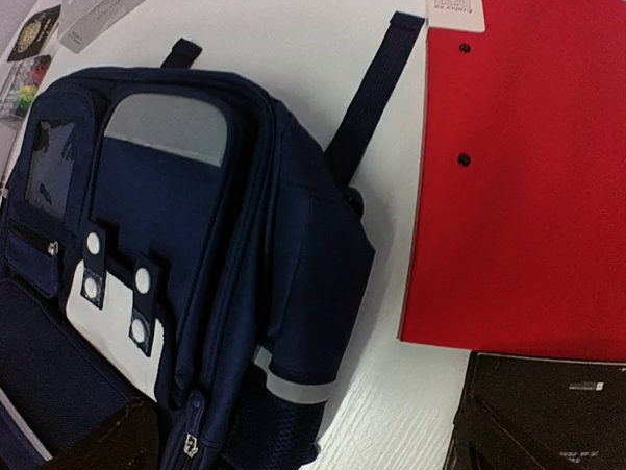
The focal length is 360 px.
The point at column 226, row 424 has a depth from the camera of 18 centimeters.
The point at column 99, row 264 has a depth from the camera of 21 centimeters.
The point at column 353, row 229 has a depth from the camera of 18 centimeters.
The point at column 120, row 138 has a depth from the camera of 20 centimeters.
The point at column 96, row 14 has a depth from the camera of 33 centimeters.
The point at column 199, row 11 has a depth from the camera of 31 centimeters.
